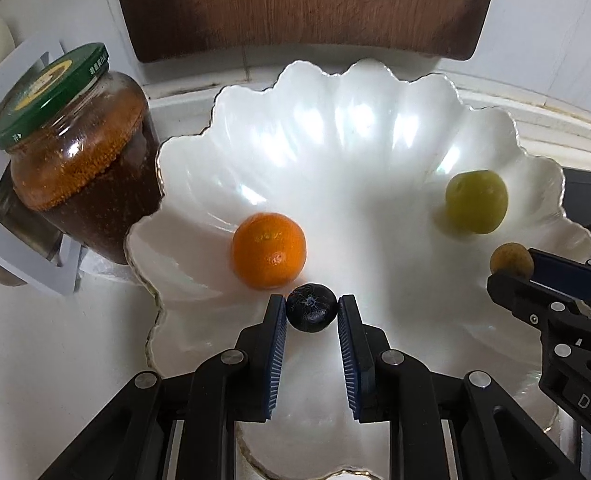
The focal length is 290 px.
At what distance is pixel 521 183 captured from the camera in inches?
6.76

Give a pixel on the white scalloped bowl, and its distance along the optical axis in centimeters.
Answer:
(361, 136), 22.6 centimeters

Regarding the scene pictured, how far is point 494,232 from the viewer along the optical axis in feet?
0.60

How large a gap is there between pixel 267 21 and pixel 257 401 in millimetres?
210

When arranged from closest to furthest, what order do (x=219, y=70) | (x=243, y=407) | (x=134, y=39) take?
(x=243, y=407)
(x=134, y=39)
(x=219, y=70)

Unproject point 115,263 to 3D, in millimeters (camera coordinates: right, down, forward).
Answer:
(-145, 20, 200)

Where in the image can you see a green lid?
(53, 95)

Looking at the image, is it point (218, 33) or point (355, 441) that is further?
point (218, 33)

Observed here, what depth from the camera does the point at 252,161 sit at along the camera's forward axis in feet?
0.65

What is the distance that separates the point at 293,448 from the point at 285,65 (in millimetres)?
266

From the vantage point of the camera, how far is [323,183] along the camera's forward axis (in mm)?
217

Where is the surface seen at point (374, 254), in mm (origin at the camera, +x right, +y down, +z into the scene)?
(53, 10, 191)

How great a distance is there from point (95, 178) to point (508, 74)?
358 mm

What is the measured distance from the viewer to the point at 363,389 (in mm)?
68

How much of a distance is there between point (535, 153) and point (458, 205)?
0.20m

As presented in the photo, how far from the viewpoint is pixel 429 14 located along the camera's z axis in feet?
0.46

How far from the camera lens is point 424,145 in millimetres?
220

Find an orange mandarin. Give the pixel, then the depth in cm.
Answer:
(268, 249), 15.8 cm

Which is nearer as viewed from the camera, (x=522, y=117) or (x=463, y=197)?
(x=463, y=197)

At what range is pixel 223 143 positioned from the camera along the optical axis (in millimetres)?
184
